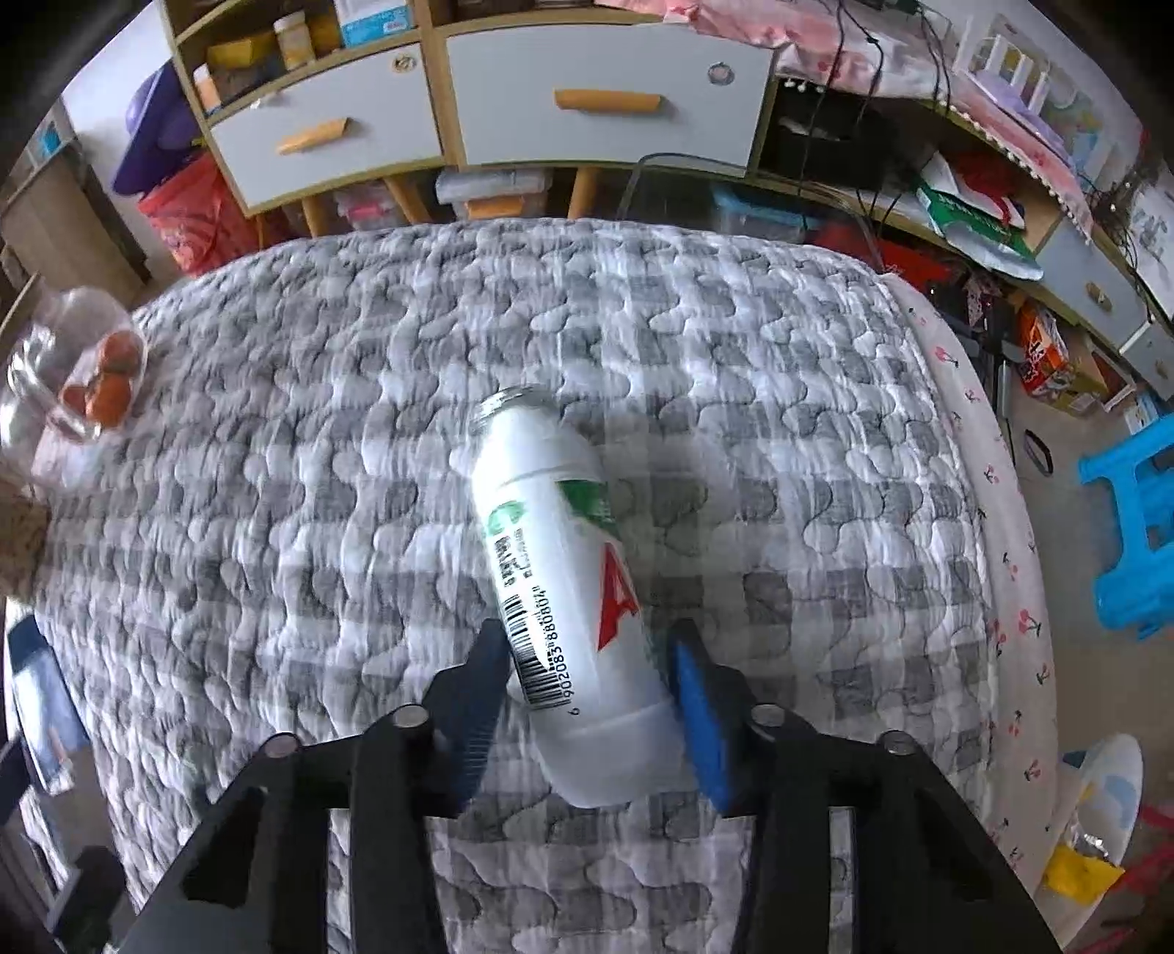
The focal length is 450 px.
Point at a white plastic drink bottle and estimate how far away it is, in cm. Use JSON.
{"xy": [609, 743], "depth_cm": 9.2}
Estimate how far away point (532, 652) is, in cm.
10.0
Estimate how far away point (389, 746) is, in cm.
6.7
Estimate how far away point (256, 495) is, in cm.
14.7
